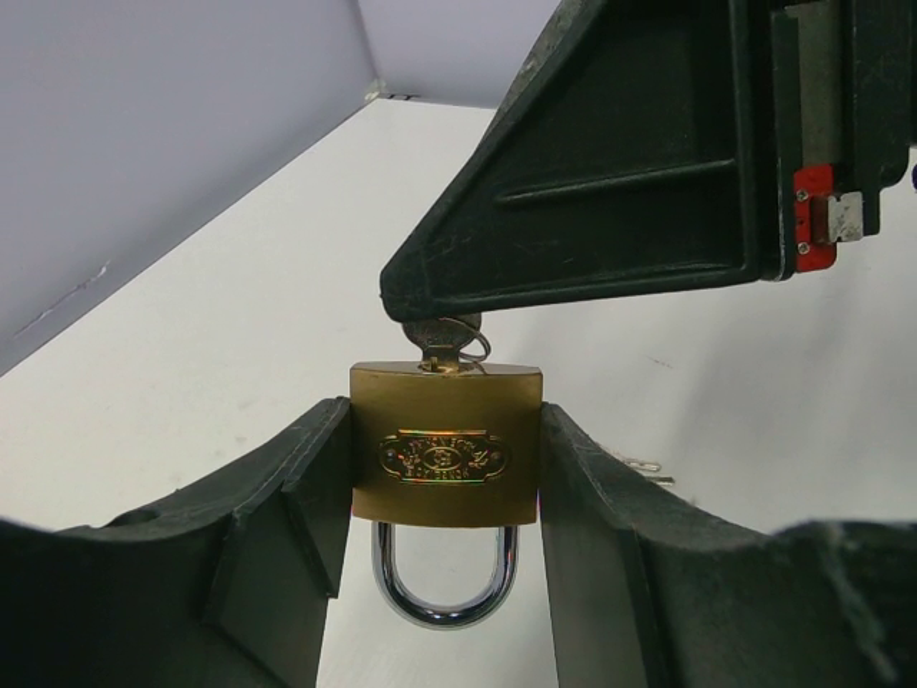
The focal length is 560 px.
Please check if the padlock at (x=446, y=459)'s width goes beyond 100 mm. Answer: no
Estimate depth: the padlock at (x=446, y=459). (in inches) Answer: about 5.3 in
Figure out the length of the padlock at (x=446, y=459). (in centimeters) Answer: about 8.4 cm
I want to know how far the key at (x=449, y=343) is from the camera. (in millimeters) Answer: about 140 mm
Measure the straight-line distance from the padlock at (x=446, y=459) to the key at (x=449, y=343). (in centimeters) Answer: about 2.8 cm
